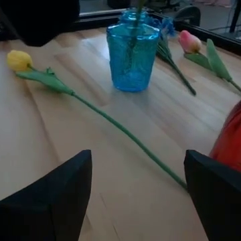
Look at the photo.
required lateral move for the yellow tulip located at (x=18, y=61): left
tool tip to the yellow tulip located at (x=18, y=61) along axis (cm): 24.1
